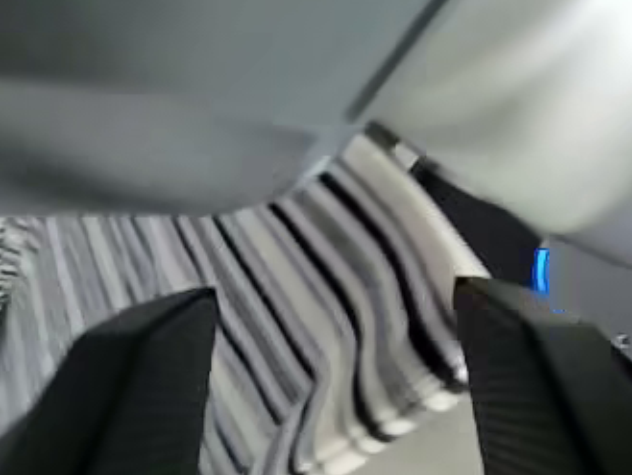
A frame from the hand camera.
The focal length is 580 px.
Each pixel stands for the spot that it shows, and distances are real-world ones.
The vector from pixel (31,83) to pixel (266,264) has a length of 0.100 meters.
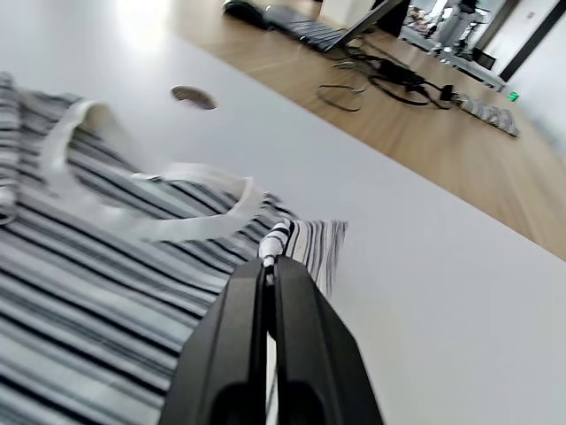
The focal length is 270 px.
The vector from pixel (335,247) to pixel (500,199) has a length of 0.309 meters.
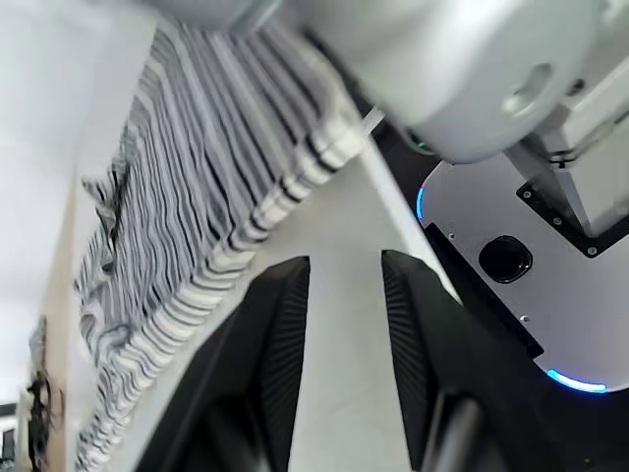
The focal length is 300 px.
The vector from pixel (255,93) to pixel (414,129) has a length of 0.090 meters.
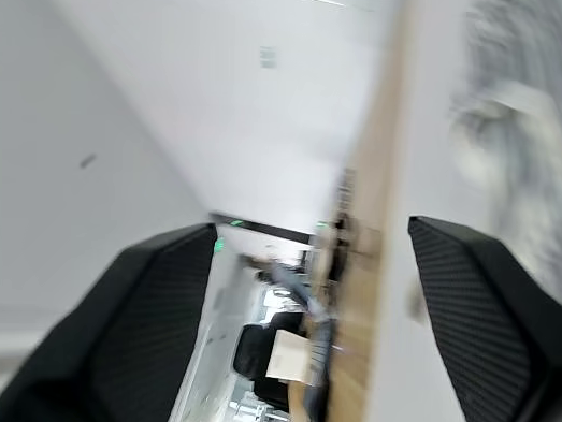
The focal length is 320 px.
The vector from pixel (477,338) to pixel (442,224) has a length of 0.031 meters.
